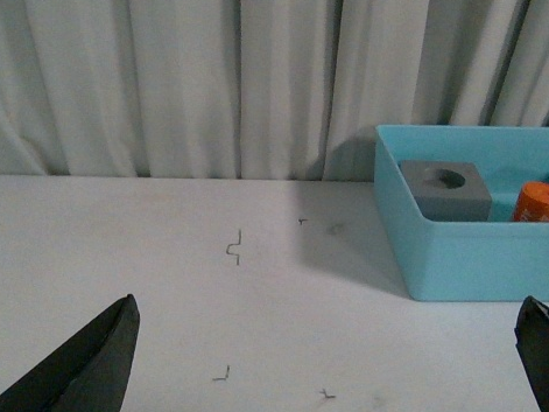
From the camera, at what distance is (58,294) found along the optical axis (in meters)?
0.483

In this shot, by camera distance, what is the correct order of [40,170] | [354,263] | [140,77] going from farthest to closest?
[40,170], [140,77], [354,263]

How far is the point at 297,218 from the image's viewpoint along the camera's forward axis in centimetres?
60.2

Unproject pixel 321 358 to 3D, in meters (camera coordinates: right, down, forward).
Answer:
(0.042, 0.136, 0.415)

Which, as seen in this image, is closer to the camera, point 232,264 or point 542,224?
point 542,224

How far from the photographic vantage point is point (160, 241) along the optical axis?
559 mm

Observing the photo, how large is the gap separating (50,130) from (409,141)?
497 millimetres

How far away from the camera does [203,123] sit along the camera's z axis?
63.7 centimetres

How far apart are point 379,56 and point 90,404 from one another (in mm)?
558

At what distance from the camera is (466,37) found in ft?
1.891

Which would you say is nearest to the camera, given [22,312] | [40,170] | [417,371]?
[417,371]

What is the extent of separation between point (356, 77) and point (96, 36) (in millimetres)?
323

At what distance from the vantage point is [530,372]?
9.5 centimetres

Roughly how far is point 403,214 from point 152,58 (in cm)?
35.6

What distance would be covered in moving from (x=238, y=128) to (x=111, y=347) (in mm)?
584

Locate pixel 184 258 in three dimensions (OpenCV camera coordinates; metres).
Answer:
(-0.103, 0.060, 0.533)

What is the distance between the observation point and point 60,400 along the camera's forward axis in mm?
70

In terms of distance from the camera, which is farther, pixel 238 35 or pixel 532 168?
pixel 532 168

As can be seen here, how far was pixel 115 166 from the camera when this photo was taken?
2.203 feet

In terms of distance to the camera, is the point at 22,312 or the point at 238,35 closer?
the point at 22,312

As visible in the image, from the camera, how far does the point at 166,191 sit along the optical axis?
0.656m

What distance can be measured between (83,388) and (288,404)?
328 millimetres

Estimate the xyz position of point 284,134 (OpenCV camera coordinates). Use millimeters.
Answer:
(15, -98, 644)
